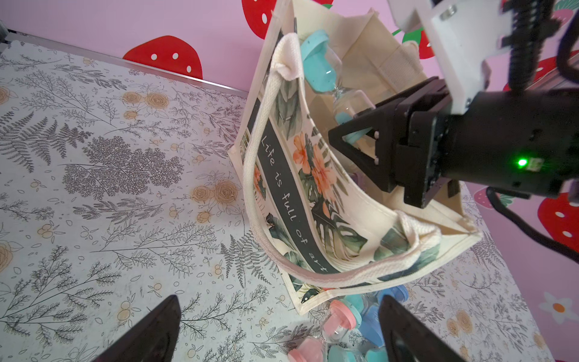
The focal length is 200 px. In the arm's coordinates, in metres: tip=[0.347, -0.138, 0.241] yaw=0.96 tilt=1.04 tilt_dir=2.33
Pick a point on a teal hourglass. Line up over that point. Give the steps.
Teal hourglass: at (322, 65)
Spot straight below the gripper: (229, 311)
Offset right in the picture ≈ 0.044 m
Offset up in the picture ≈ 0.207 m
Picture right, in the arm's axes = (cos(yaw), sin(yaw)) = (cos(0.96), sin(0.96)) = (0.574, 0.819)
Picture up, in the arm's axes = (-sin(yaw), cos(yaw)) = (-0.819, 0.574)
Move = offset right × picture right + offset up × picture up = 0.044 × (0.574, 0.819) + 0.207 × (-0.819, 0.574) = (-0.144, 0.155) m
Target = tip + move = (0.347, -0.138) + (-0.144, 0.155) = (0.203, 0.017) m
Length of the move = √((-0.144)² + 0.155²) = 0.212 m
Already lined up (within 0.02 m)? 0.212 ≥ 0.02, so no
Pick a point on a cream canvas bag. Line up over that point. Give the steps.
Cream canvas bag: at (316, 188)
Spot straight below the gripper: (229, 311)
Offset right in the picture ≈ 0.043 m
Offset up in the picture ≈ 0.086 m
Picture right, in the arm's axes = (cos(yaw), sin(yaw)) = (cos(0.96), sin(0.96)) = (0.574, 0.819)
Picture up, in the arm's axes = (-sin(yaw), cos(yaw)) = (-0.819, 0.574)
Move = offset right × picture right + offset up × picture up = 0.043 × (0.574, 0.819) + 0.086 × (-0.819, 0.574) = (-0.046, 0.085) m
Target = tip + move = (0.347, -0.138) + (-0.046, 0.085) = (0.301, -0.053) m
Length of the move = √((-0.046)² + 0.085²) = 0.097 m
Already lined up (within 0.02 m)? 0.097 ≥ 0.02, so no
